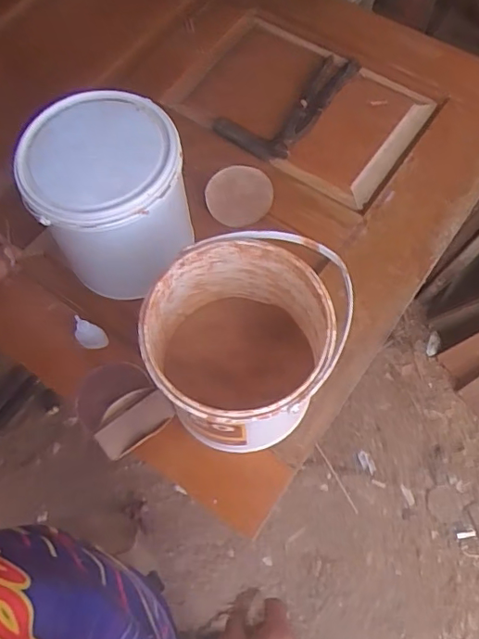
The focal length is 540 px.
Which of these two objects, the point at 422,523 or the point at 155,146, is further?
the point at 422,523

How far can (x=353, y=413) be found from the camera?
4.855 feet

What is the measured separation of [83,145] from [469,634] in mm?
1380

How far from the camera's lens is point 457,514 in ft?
4.636

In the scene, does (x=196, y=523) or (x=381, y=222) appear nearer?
(x=381, y=222)

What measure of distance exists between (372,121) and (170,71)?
14.21 inches

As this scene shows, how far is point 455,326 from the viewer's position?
4.807ft

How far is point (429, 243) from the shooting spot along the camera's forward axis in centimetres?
74.1

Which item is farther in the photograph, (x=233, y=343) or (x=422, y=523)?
(x=422, y=523)

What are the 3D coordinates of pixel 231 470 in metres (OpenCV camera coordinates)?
(-0.010, 0.177, 0.638)

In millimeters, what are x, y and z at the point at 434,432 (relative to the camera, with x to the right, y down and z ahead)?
(529, 307, 1483)

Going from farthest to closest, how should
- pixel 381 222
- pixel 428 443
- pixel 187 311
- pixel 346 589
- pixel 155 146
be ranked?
pixel 428 443 → pixel 346 589 → pixel 381 222 → pixel 187 311 → pixel 155 146

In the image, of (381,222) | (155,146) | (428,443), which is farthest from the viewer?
(428,443)

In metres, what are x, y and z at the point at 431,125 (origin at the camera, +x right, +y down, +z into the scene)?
(0.297, -0.299, 0.839)

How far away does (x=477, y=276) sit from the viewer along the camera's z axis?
1.388m

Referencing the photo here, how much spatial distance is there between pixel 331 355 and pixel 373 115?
50.3 centimetres

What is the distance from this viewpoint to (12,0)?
0.999 m

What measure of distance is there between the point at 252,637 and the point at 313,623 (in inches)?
35.01

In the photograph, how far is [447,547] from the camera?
1.382m

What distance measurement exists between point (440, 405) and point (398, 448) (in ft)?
0.560

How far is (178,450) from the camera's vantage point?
63.6cm

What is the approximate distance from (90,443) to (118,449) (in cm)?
91.9

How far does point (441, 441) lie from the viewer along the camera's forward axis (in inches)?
58.15
